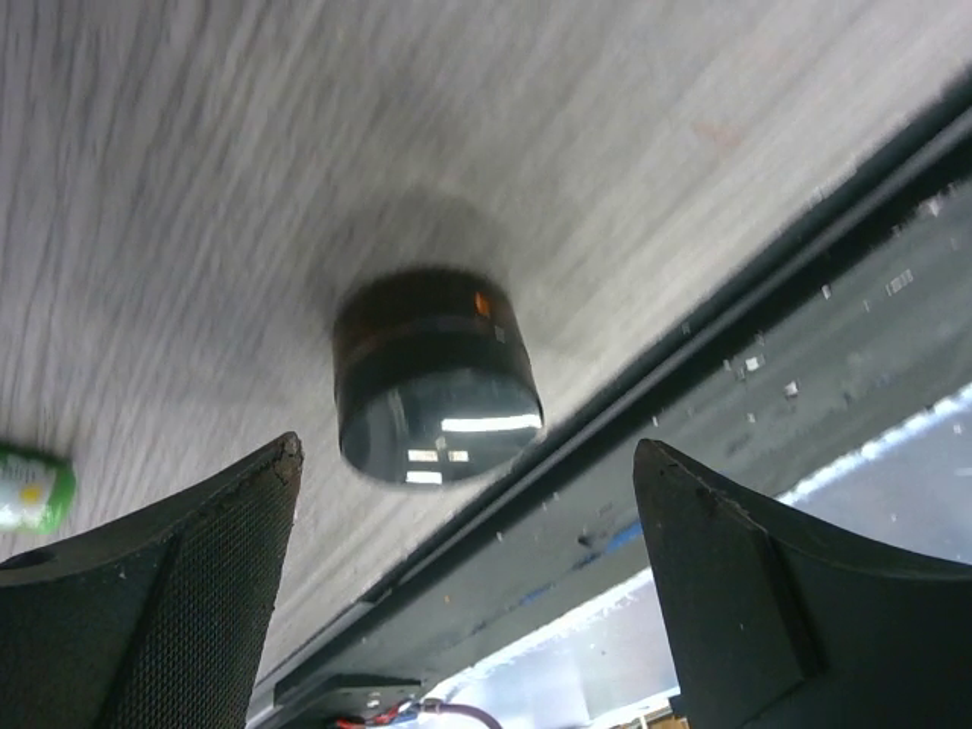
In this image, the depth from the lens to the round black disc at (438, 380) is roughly 12 centimetres.
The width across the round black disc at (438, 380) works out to 4 centimetres.
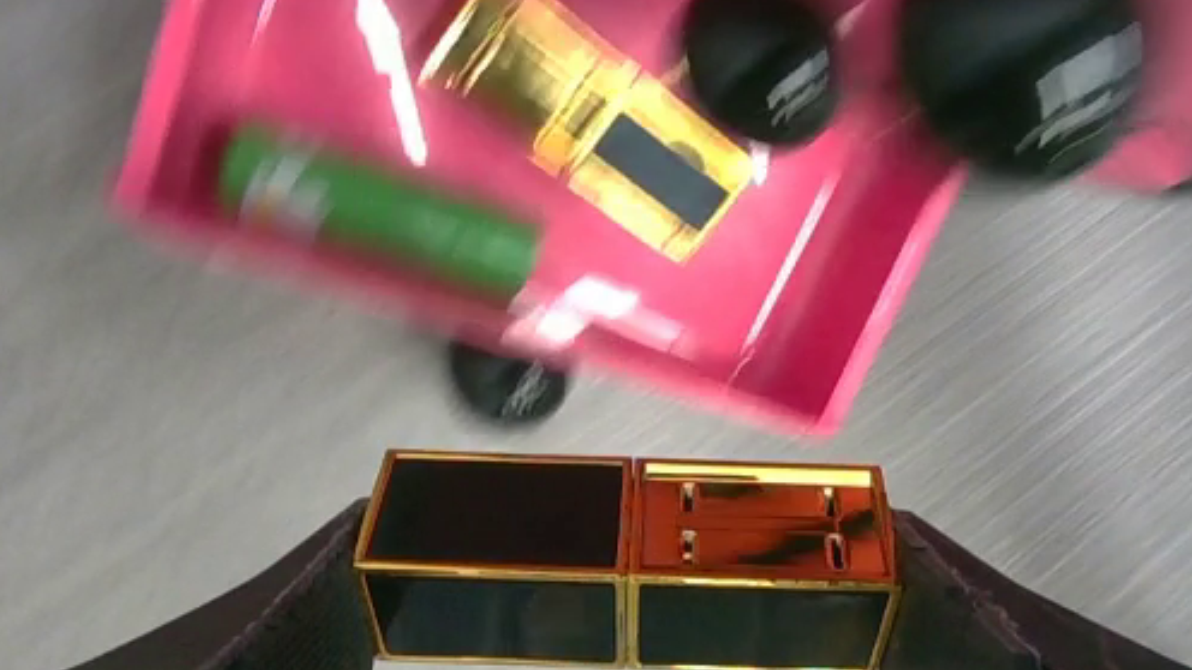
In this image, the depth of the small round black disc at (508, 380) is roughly 21 centimetres.
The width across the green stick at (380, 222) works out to 2 centimetres.
